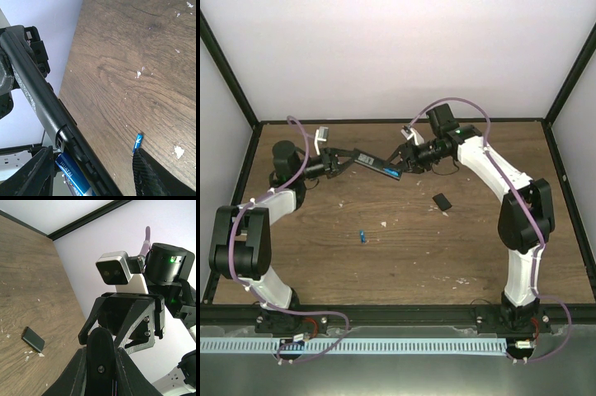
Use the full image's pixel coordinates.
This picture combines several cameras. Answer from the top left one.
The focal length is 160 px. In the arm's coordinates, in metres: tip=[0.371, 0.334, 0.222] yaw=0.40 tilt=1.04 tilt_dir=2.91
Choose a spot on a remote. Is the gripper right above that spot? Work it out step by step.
Remote: at (72, 173)
Going straight down, the gripper lands at: (99, 157)
Offset right in the image ~ -0.003 m
Offset up in the image ~ -0.006 m
Image right, in the arm's axes = (cos(yaw), sin(yaw)) = (cos(0.40), sin(0.40)) = (0.921, 0.389)
Image up, in the arm's axes = (-sin(yaw), cos(yaw)) = (-0.389, 0.921)
Move = offset right * image right + offset up * image up = -0.003 * (0.921, 0.389) + (-0.006) * (-0.389, 0.921) = (0.000, -0.007) m
Goal = tip + move = (0.371, 0.334) + (0.000, -0.007) = (0.371, 0.327) m
Distance to move = sqrt(0.000**2 + (-0.007)**2) = 0.007 m
Lined up (within 0.02 m)? 0.007 < 0.02, so yes
